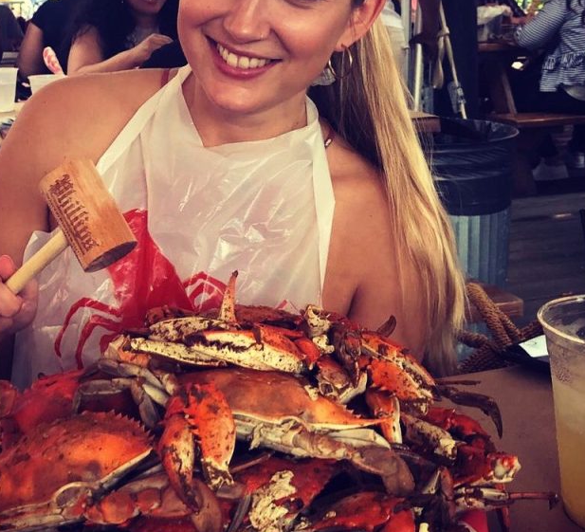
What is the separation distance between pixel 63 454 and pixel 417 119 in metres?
2.63

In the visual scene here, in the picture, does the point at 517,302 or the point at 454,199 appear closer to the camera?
the point at 517,302

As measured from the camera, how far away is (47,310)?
1.37 metres

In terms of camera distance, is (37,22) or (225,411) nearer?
(225,411)

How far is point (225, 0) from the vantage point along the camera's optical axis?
4.11 feet

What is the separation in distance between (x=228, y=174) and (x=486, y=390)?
21.7 inches

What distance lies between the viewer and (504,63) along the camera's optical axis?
7.18 meters

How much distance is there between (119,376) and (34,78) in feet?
9.61

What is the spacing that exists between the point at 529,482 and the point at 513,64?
7.76 meters

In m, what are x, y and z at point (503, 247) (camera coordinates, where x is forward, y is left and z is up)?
(3.37, -0.84, 0.07)

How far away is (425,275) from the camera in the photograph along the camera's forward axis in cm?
145

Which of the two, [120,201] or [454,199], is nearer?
[120,201]

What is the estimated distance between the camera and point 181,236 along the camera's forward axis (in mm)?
1383

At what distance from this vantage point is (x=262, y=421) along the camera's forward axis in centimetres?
67

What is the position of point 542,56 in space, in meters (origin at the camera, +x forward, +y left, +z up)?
(7.09, -2.11, 1.78)

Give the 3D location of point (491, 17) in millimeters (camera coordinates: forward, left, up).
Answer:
(8772, -2095, 2619)

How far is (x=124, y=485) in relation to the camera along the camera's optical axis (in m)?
0.65

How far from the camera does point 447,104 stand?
4.89 metres

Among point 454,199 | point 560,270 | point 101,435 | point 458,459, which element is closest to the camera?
point 101,435

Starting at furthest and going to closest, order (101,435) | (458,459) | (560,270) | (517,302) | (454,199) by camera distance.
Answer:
1. (560,270)
2. (454,199)
3. (517,302)
4. (458,459)
5. (101,435)

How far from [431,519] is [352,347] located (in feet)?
0.54

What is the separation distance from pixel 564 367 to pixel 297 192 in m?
0.63

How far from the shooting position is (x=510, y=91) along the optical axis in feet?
22.8
